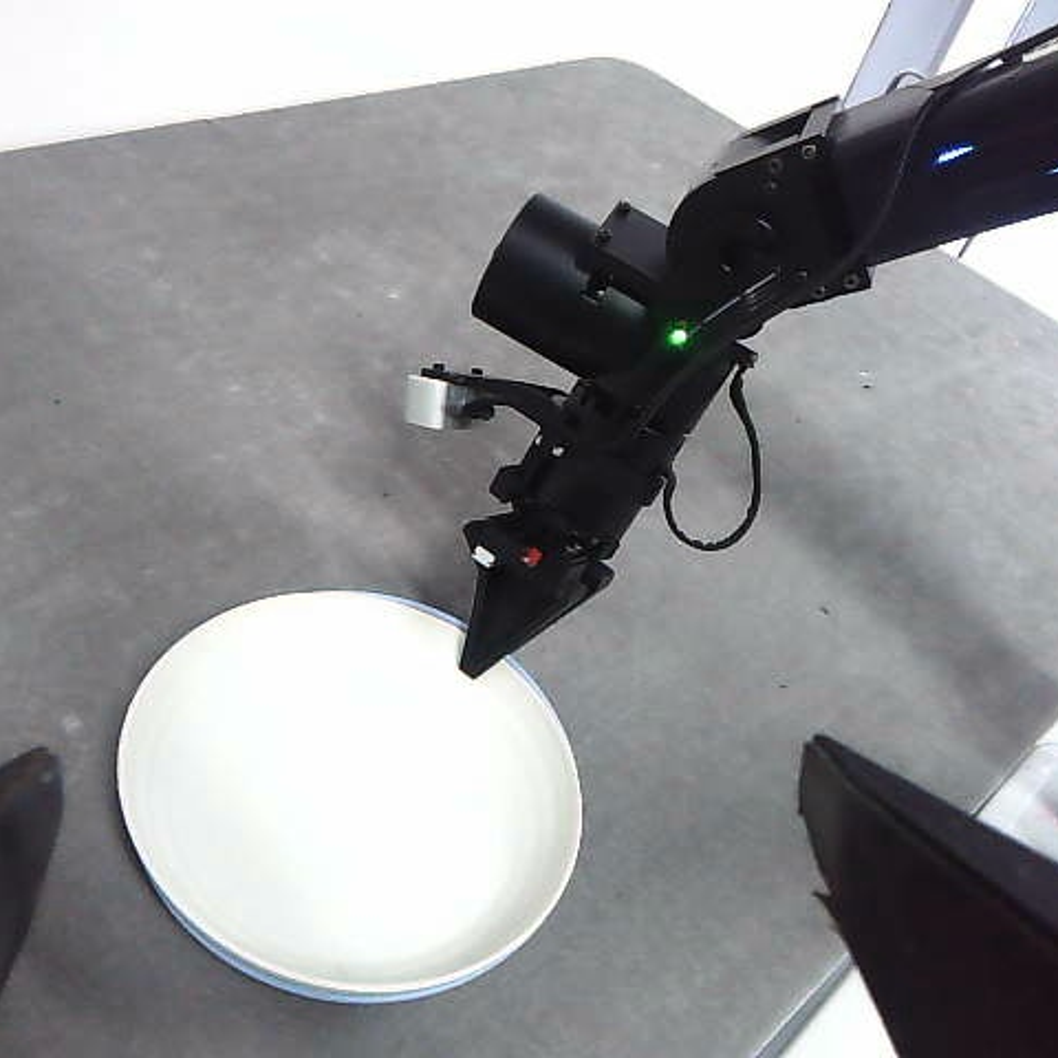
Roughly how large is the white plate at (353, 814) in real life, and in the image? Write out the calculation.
True size: about 20.3 cm
Edges: (126, 819), (575, 774)
Size in the image = sqrt((575 - 126)^2 + (819 - 774)^2) = 451 px
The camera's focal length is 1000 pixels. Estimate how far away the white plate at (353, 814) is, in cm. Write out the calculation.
Distance from the camera = focal length * true size / size in the image = 1000 * 20.3 / 451 = 45.0 cm
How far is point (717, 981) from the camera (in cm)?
43.4
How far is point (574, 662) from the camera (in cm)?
53.8
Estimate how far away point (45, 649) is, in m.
0.483
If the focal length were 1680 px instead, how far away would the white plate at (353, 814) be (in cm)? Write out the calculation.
Distance from the camera = focal length * true size / size in the image = 1680 * 20.3 / 451 = 75.6 cm
